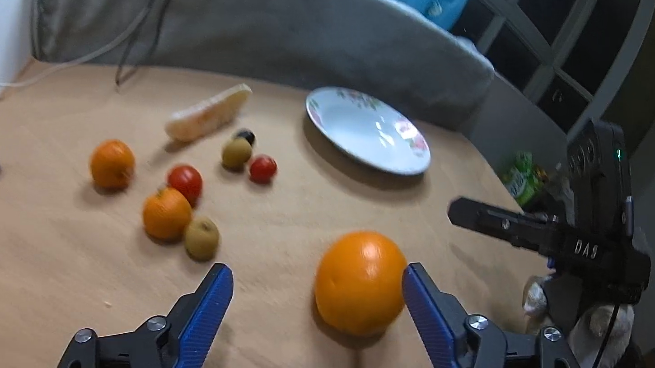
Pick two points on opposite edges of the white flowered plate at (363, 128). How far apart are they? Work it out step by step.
Actual size ≈ 18.1 cm
Opposite edges: (309, 93), (428, 168)
Apparent size = sqrt((428 - 309)^2 + (168 - 93)^2) = 141 px
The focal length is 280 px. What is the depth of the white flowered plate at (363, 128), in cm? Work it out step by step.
Distance = focal length * actual size / apparent size = 280 * 18.1 / 141 = 35.9 cm
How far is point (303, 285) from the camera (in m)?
0.193
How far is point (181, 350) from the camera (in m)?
0.064
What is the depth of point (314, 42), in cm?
36.1
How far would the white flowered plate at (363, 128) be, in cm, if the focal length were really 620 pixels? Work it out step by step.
Distance = focal length * actual size / apparent size = 620 * 18.1 / 141 = 79.6 cm
